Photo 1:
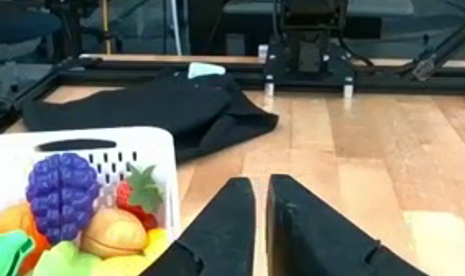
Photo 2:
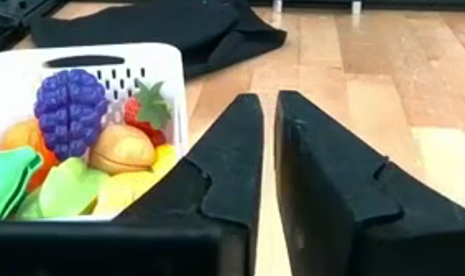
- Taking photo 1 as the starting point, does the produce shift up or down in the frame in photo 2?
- Up
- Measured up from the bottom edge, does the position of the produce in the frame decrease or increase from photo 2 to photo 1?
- Decrease
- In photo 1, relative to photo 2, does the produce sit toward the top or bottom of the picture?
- Bottom
